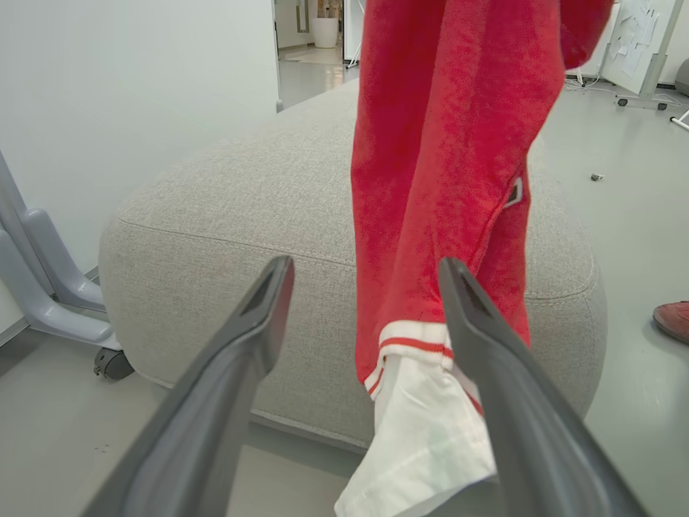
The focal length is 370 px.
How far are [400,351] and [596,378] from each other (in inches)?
10.15

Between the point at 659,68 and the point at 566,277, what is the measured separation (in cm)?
327.3

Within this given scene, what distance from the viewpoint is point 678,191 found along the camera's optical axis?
1.241 m

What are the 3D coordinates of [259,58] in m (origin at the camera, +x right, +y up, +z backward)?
(-0.273, 0.644, -1.153)

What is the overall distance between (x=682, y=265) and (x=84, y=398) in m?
1.321

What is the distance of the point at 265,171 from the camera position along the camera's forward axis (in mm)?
413

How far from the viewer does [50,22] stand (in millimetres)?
555

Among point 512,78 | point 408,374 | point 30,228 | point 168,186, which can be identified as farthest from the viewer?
point 30,228

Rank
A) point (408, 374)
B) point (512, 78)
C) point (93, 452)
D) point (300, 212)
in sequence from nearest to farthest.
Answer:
1. point (512, 78)
2. point (408, 374)
3. point (300, 212)
4. point (93, 452)

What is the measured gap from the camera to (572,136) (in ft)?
5.754

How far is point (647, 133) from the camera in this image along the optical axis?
1.817m

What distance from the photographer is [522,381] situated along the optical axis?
0.069m

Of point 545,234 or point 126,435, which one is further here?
point 126,435

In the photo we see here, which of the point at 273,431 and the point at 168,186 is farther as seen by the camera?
the point at 273,431

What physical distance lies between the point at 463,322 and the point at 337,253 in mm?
245

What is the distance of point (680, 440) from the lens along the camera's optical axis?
0.508 meters

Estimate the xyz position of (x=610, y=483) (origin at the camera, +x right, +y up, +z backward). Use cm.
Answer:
(4.0, -3.4, -5.2)

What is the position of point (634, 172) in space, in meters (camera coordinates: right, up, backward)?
(1.154, 0.342, -1.377)

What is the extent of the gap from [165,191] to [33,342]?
0.501 m

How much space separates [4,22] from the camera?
0.497 metres

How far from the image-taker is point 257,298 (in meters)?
0.092

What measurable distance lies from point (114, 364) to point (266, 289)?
0.622 metres

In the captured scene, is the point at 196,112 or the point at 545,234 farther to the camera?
the point at 196,112
